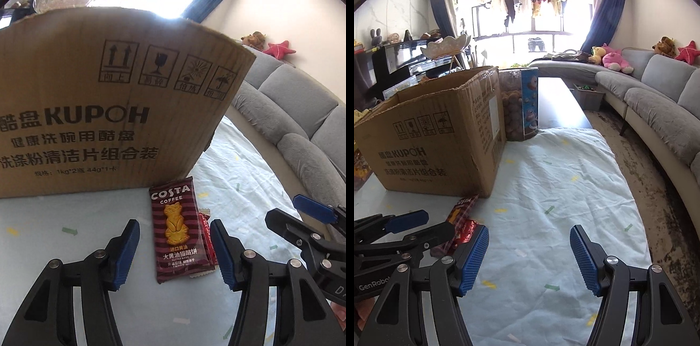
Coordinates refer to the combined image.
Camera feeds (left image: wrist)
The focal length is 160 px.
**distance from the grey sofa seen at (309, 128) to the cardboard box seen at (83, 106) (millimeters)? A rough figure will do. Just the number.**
1468

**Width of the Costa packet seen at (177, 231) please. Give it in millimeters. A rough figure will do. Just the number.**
41

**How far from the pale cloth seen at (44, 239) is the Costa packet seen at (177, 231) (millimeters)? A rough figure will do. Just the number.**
116

